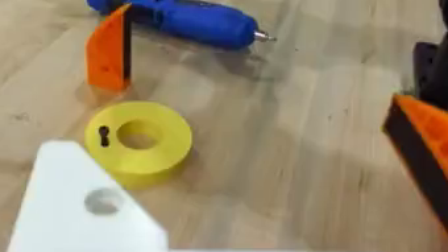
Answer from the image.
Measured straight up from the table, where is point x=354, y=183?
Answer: About 0.000 metres.
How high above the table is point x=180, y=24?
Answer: About 0.025 metres.
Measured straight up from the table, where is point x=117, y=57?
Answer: About 0.037 metres.
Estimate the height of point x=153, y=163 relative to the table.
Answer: About 0.016 metres.
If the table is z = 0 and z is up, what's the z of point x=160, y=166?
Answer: About 0.016 metres.
